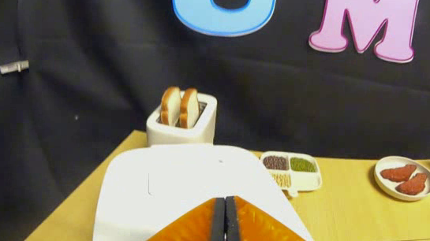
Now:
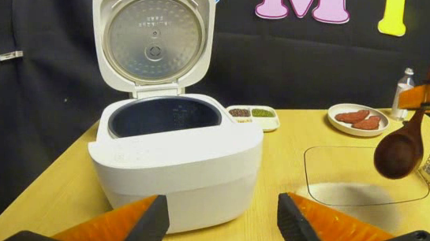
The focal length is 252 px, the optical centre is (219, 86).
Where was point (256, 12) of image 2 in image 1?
[309, 42]
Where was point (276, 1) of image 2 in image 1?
[335, 30]
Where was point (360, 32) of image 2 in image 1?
[421, 73]
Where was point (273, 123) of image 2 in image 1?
[314, 181]
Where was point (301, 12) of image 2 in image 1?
[362, 47]
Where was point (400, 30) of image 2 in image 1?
out of view
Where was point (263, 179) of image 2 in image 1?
out of view
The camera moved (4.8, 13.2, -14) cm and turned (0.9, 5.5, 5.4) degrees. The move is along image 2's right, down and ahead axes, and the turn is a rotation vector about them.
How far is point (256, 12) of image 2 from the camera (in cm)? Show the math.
Same point in image 1: (309, 42)
Lens distortion: too large to triangulate
Depth by eye ≈ 80.2 cm
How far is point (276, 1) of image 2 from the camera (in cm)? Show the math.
Same point in image 1: (335, 30)
Lens distortion: too large to triangulate
Depth by eye ≈ 79.0 cm
